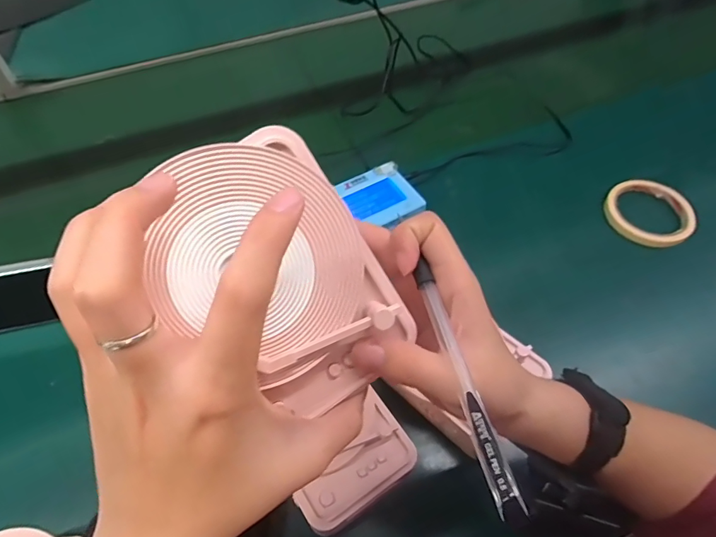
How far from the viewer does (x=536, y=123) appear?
63.6cm

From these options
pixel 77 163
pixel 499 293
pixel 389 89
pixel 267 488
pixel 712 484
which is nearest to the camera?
pixel 267 488

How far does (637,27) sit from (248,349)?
118.6 centimetres

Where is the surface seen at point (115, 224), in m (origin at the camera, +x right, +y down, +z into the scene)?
(-0.071, -0.013, 0.131)

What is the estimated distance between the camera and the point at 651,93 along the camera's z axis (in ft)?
3.660

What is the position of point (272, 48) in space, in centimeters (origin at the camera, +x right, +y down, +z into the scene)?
(-13.8, -35.0, 73.2)

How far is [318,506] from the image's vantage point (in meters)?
0.322

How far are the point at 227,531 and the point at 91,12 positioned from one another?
1018 millimetres

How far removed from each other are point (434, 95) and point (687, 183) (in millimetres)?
810

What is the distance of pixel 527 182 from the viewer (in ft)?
2.854

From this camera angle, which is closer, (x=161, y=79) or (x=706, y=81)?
(x=161, y=79)

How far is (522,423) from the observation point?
23.6 cm

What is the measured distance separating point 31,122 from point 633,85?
1.310 meters

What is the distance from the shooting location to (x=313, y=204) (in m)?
0.190

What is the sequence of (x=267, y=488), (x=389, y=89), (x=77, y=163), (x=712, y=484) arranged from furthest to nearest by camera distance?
(x=77, y=163) → (x=389, y=89) → (x=712, y=484) → (x=267, y=488)

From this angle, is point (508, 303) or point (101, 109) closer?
point (101, 109)

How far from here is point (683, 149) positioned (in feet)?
3.650

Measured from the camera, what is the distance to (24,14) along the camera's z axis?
2.877ft

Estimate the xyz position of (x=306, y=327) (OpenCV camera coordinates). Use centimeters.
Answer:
(-2.3, 2.6, 19.7)

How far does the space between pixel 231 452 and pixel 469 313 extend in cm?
12.7

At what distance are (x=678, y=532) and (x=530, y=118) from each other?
518 millimetres

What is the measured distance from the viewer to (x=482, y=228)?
0.979 meters

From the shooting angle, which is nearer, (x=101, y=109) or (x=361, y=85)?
(x=361, y=85)
